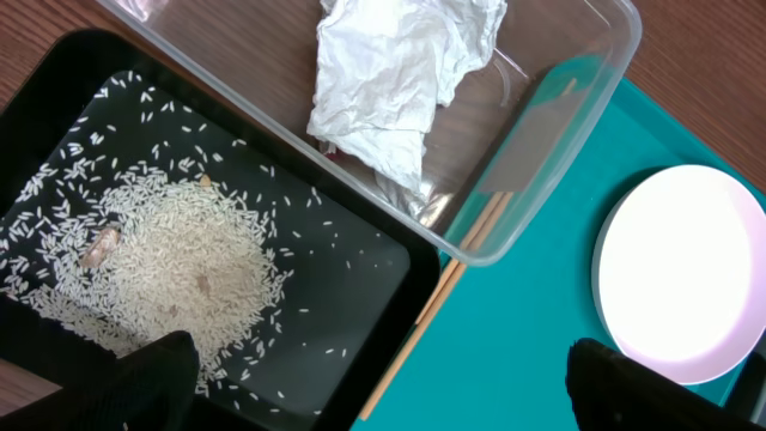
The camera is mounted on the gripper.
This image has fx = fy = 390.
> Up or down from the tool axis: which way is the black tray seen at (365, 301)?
down
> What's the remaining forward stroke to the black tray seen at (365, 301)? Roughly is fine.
16 cm
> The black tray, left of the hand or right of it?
left
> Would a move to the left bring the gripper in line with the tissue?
no
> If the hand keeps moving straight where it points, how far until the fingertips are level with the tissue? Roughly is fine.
20 cm
